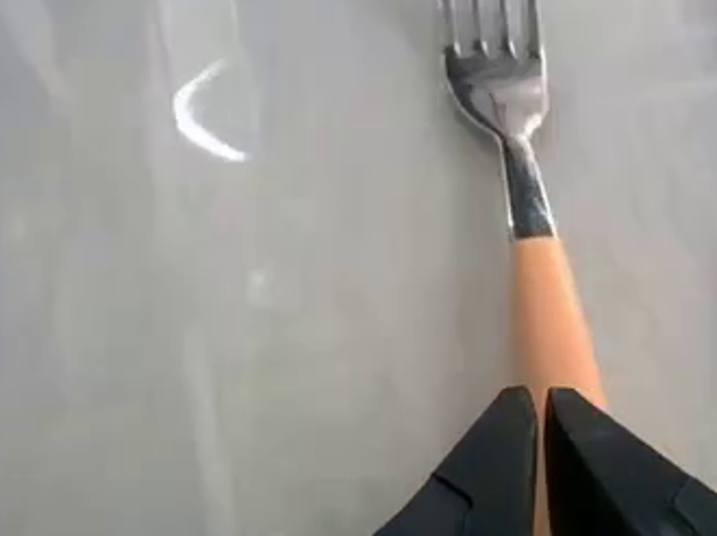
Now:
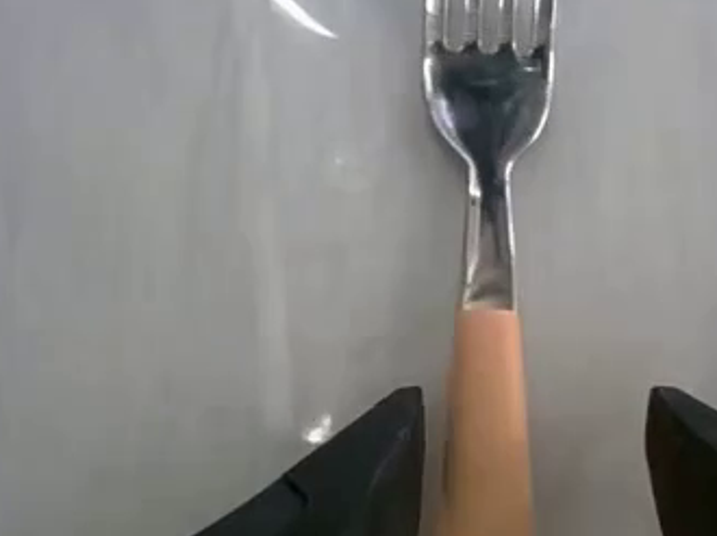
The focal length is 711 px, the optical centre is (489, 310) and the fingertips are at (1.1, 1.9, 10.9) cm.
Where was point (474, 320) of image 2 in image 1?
[524, 254]
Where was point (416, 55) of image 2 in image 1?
[432, 54]
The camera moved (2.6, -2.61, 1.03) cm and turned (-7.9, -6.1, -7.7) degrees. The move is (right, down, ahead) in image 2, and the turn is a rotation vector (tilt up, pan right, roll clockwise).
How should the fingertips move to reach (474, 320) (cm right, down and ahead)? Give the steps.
Same point in image 1: (524, 254)
Lens distortion: small
Corrected for the turn = (524, 254) rotated by (7.9, 6.1, 7.7) degrees = (616, 163)
Shift in y = 163 - 320 = -157 px
Pixels from centre = 163 - 310 = -147 px
Depth = (focal length * move down - pixels from centre * move ahead) / shift = (711 * (-2.61) - (-147) * 1.03) / (-157) = (-1855.71 - (-151.41)) / (-157) = -1704.3 / (-157) = 10.9 cm
Right of the camera = (x - centre x) * depth / focal length = (474 - 489) * 10.9 / 711 = -0.2 cm
Down from the camera = (y - centre y) * depth / focal length = (320 - 310) * 10.9 / 711 = 0.2 cm
From the fingertips = (right, down, depth) - fingertips = (-0.2, 0.2, 10.9) - (1.1, 1.9, 10.9) = (-1.3, -1.7, 0.0) cm
Between the fingers? maybe
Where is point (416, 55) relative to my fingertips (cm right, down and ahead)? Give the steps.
Same point in image 1: (432, 54)
Lens distortion: small
Corrected for the turn = (432, 54) rotated by (7.9, 6.1, 7.7) degrees = (550, -64)
Shift in x = 550 - 416 = 134 px
Pixels from centre = 550 - 489 = 61 px
Depth = (focal length * move right - pixels from centre * move ahead) / shift = (711 * 2.6 - 61 * 1.03) / 134 = (1848.6 - 62.83) / 134 = 1785.77 / 134 = 13.3 cm
Right of the camera = (x - centre x) * depth / focal length = (416 - 489) * 13.3 / 711 = -1.4 cm
Down from the camera = (y - centre y) * depth / focal length = (55 - 310) * 13.3 / 711 = -4.8 cm
From the fingertips = (right, down, depth) - fingertips = (-1.4, -4.8, 13.3) - (1.1, 1.9, 10.9) = (-2.5, -6.7, 2.4) cm
Between the fingers? no
